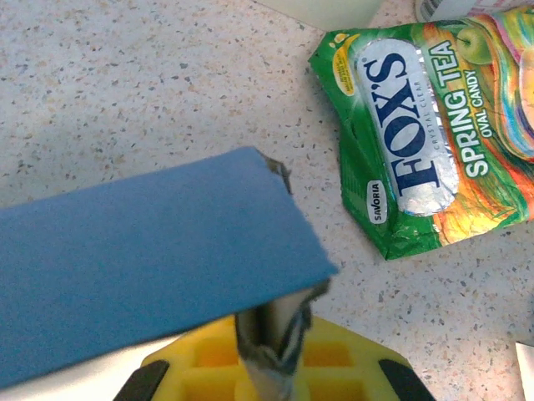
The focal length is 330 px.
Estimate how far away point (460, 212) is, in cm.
15.9
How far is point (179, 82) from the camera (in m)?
0.182
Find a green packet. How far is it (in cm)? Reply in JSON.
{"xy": [432, 98], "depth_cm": 16.6}
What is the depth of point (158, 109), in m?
0.176
